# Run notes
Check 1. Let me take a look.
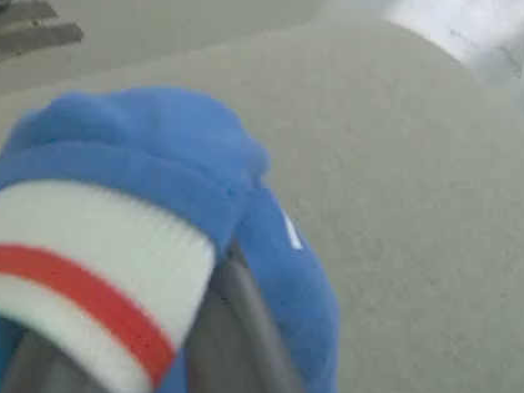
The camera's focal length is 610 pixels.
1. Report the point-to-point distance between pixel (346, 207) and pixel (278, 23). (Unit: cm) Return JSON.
{"answer_cm": 83.0}
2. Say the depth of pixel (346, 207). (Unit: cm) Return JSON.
{"answer_cm": 43.8}
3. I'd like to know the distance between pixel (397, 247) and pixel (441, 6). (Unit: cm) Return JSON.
{"answer_cm": 115.1}
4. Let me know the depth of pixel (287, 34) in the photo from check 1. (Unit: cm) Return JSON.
{"answer_cm": 59.2}
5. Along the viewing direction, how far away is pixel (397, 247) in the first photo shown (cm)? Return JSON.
{"answer_cm": 43.2}
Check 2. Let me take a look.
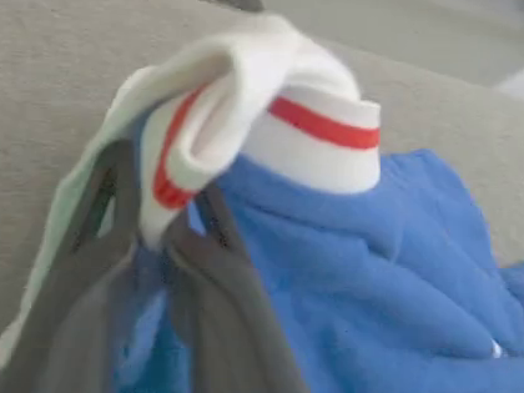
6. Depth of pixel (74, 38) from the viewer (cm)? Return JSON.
{"answer_cm": 25.4}
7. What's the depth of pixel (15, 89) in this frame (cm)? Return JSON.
{"answer_cm": 22.3}
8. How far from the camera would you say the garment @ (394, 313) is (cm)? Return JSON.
{"answer_cm": 16.5}
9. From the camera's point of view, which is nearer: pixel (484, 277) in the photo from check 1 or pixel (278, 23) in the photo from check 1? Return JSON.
{"answer": "pixel (484, 277) in the photo from check 1"}
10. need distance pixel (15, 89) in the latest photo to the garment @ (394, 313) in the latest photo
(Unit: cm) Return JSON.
{"answer_cm": 15.6}
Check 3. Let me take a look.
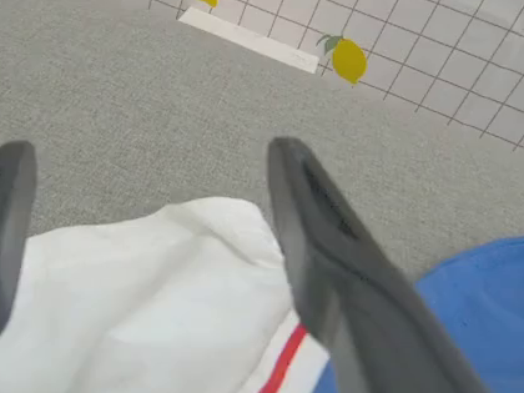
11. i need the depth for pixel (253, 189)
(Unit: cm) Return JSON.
{"answer_cm": 31.2}
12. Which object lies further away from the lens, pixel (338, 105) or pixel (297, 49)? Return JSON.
{"answer": "pixel (297, 49)"}
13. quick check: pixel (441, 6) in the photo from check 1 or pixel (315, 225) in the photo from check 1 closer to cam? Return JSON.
{"answer": "pixel (315, 225) in the photo from check 1"}
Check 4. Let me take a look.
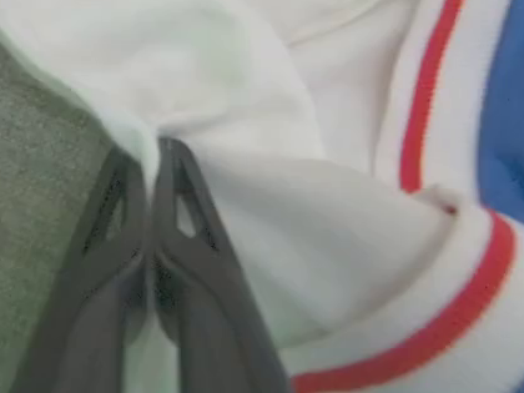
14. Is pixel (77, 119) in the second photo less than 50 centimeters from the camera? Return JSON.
{"answer": true}
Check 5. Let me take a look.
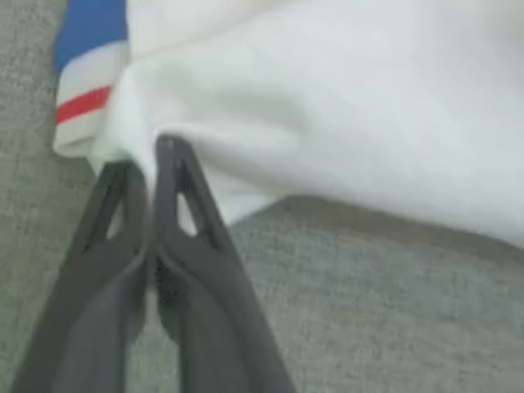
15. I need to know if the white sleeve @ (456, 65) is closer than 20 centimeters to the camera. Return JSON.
{"answer": true}
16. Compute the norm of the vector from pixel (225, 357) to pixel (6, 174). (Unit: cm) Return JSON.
{"answer_cm": 7.1}
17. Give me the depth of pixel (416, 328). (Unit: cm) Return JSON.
{"answer_cm": 15.0}
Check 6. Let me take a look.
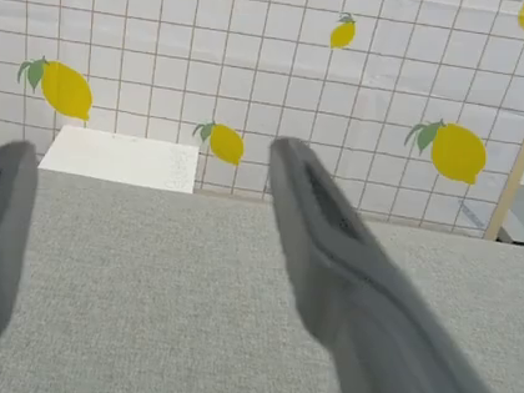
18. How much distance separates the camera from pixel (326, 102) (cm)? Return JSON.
{"answer_cm": 92.7}
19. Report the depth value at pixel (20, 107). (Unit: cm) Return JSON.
{"answer_cm": 91.2}
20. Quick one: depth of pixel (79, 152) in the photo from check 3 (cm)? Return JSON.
{"answer_cm": 28.9}
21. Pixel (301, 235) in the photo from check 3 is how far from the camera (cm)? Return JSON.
{"answer_cm": 9.1}
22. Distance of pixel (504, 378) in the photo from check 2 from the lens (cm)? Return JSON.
{"answer_cm": 20.4}
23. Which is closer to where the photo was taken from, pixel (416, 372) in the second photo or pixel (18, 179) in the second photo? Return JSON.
{"answer": "pixel (416, 372) in the second photo"}
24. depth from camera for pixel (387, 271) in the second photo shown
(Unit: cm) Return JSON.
{"answer_cm": 15.8}
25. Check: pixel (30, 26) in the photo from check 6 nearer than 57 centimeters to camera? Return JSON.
{"answer": false}
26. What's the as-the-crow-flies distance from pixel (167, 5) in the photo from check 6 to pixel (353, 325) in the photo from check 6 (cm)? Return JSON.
{"answer_cm": 81.7}
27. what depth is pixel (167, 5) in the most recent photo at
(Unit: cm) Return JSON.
{"answer_cm": 83.5}
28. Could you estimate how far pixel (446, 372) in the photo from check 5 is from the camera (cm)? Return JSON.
{"answer_cm": 15.2}
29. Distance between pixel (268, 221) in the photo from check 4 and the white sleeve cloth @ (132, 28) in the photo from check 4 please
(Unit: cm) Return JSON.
{"answer_cm": 4.0}
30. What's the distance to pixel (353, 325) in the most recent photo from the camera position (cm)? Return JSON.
{"answer_cm": 8.3}
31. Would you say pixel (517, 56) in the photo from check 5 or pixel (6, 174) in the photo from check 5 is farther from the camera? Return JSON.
{"answer": "pixel (517, 56) in the photo from check 5"}
